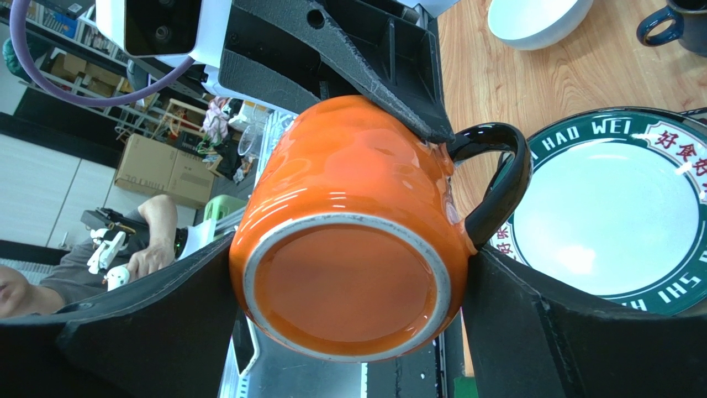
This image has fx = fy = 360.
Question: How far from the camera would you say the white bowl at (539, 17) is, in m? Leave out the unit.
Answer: 0.456

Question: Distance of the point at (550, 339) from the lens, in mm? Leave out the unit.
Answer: 71

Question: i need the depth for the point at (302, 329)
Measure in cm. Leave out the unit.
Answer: 12.5

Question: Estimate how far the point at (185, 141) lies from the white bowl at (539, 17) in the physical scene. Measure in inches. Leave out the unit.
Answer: 161.8

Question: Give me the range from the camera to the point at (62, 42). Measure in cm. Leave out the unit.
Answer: 374.0

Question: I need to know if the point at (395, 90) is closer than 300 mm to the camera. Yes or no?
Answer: yes

